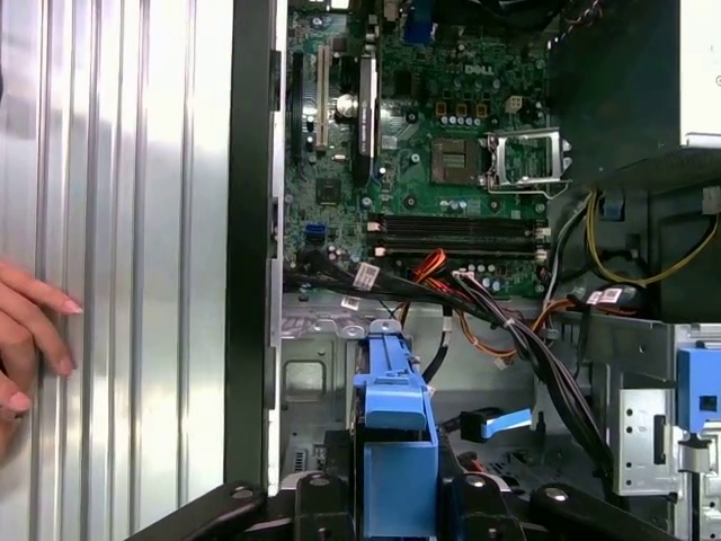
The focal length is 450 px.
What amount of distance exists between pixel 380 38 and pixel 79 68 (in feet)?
0.86

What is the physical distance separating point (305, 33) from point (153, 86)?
0.14 meters

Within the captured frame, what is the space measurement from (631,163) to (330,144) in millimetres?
227

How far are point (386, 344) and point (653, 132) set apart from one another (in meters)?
0.23

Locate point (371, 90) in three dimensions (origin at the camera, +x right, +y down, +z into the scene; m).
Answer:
(0.009, -0.130, 0.316)

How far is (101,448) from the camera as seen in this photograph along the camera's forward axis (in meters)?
0.38

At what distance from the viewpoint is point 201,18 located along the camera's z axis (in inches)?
15.31

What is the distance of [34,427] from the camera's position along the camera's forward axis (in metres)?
0.37

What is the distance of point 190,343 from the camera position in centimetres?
38.3

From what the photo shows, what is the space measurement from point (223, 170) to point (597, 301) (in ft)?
1.04

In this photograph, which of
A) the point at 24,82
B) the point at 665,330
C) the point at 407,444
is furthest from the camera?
the point at 24,82

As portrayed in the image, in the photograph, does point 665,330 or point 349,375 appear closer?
point 665,330

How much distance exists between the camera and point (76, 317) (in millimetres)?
374

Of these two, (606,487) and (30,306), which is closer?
(606,487)

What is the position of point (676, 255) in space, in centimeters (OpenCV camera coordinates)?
(27.5, -1.7, 38.2)

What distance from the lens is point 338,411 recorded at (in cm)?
39.4

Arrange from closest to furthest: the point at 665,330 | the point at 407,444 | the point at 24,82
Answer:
the point at 407,444 < the point at 665,330 < the point at 24,82

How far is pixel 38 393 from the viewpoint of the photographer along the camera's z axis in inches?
14.64

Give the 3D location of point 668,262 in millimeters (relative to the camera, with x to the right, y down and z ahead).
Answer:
(274, -11, 390)

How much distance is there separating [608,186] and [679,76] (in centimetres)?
11.5

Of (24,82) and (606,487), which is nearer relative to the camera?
(606,487)

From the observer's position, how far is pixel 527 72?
0.40 meters

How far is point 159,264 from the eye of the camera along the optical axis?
382 millimetres
